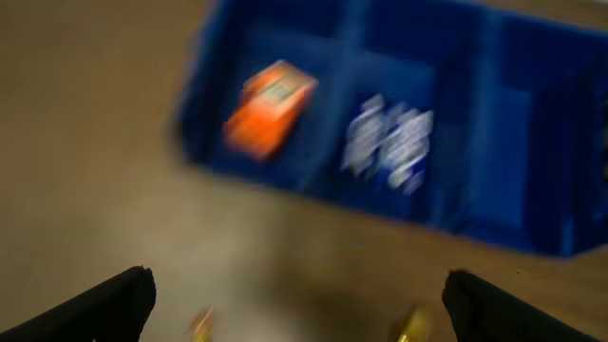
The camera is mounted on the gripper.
Q: in the gripper's frame, how should the end effector translate to align with the blue tray at (503, 69)? [millimetres] Roughly is fine. Don't use digits.
one hundred seventy-six millimetres to the right / twenty-five millimetres up
How far is the blue tray at (503, 69) beyond where the jaws currently end, along the gripper axis? [millimetres] Roughly is fine. Don't use digits.
two hundred eighteen millimetres
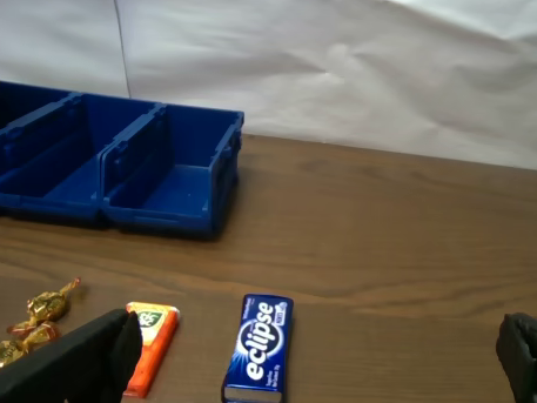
Q: in the gripper's frame, how should the end effector translate to align with the blue pack at (256, 374)? [millimetres] Roughly is fine. Don't use digits.
forty-four millimetres to the left / one hundred forty-one millimetres down
How far is the blue pack at (256, 374) beyond where the jaws currently end, along the gripper axis? [millimetres] Roughly is fine. Don't use digits.
eighty-six millimetres
